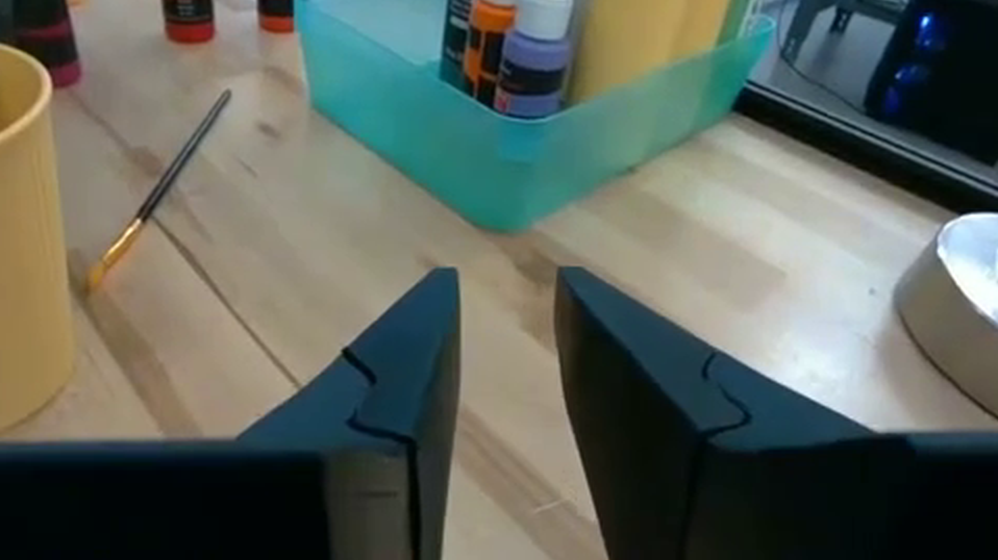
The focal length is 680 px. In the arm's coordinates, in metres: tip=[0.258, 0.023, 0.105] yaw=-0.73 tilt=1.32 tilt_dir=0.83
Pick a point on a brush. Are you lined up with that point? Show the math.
Brush: pixel (169, 182)
Going straight down, the gripper lands: below the image
Offset right in the image ≈ -0.147 m
Offset up in the image ≈ 0.192 m
Image right, in the arm's axes = (cos(yaw), sin(yaw)) = (cos(-0.73), sin(-0.73)) = (0.745, -0.667)
Image up, in the arm's axes = (-sin(yaw), cos(yaw)) = (0.667, 0.745)
Move = offset right × image right + offset up × image up = -0.147 × (0.745, -0.667) + 0.192 × (0.667, 0.745) = (0.019, 0.241) m
New position = tip + move = (0.258, 0.023) + (0.019, 0.241) = (0.277, 0.264) m
Length of the move = √(0.019² + 0.241²) = 0.242 m
Lined up (within 0.02 m)? 0.242 ≥ 0.02, so no
